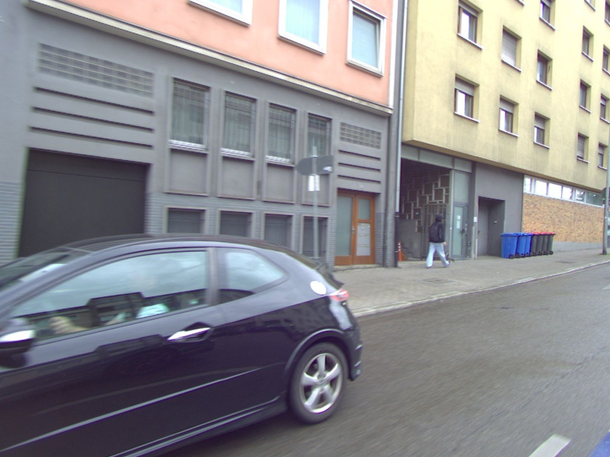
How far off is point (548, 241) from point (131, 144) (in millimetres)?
18768

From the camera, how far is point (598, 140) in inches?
920

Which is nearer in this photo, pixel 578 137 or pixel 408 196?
pixel 408 196

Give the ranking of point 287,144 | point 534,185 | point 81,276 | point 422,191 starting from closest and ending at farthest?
point 81,276
point 287,144
point 422,191
point 534,185

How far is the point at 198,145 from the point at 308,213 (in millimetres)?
3453

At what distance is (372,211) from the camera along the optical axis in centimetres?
1318

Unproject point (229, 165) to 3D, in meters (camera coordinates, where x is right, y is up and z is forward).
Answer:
(-1.81, 1.46, 9.71)

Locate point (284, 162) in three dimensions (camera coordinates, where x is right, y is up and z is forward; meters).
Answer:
(-0.54, 1.67, 10.59)

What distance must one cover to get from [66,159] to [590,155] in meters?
25.6

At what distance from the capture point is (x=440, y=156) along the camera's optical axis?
600 inches

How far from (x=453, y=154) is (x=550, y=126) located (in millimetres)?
7543

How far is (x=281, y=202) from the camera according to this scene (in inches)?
417

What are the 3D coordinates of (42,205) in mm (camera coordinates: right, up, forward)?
(-4990, 417, 7621)

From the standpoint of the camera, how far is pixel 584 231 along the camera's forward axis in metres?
23.6

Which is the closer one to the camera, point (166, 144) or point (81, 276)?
point (81, 276)

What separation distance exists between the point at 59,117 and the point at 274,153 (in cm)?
504

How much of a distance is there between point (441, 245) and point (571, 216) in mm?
13398

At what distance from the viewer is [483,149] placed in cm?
1580

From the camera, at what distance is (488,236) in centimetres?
1865

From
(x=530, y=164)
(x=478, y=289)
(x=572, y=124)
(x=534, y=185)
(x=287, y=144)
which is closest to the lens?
(x=478, y=289)

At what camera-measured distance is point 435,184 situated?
1656 cm

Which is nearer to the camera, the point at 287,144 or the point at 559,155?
the point at 287,144

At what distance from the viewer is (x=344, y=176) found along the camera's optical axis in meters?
12.0
